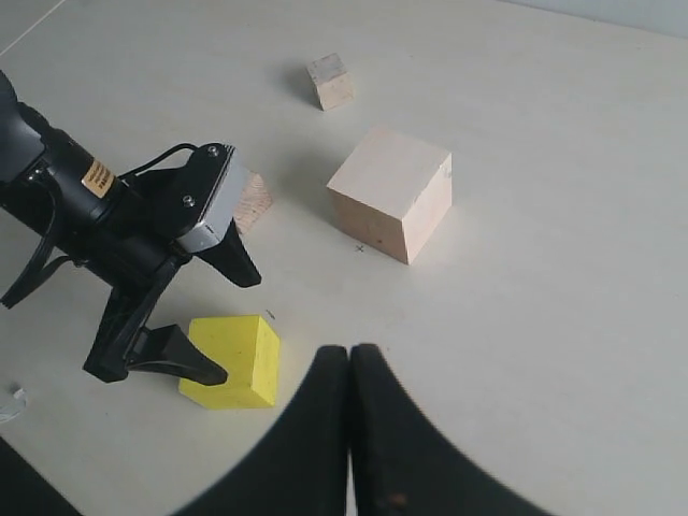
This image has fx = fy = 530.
fingertip-to-grained light-wood cube @ (255, 200) distance: 0.43 m
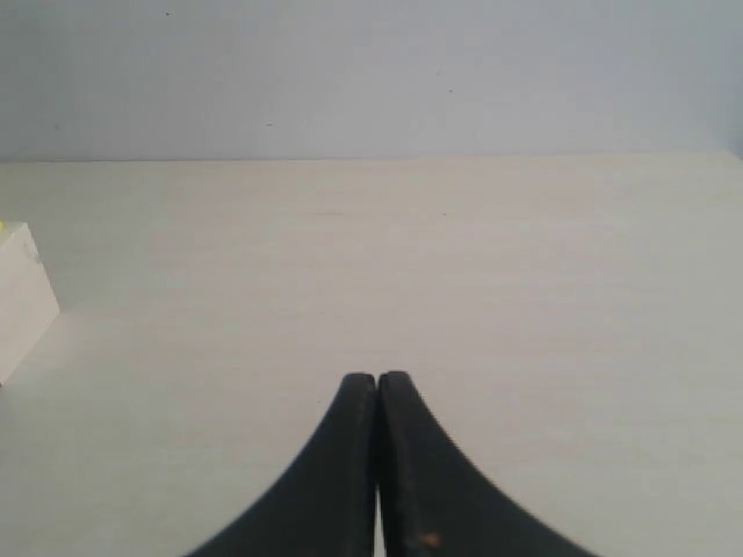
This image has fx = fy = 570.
fingertip-to-large pale cube @ (23, 296) distance: 0.37 m
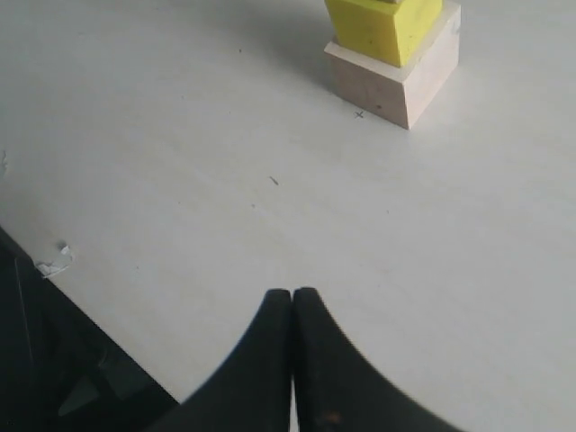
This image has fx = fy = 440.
fingertip-to-base cube @ (409, 85) distance: 0.29 m
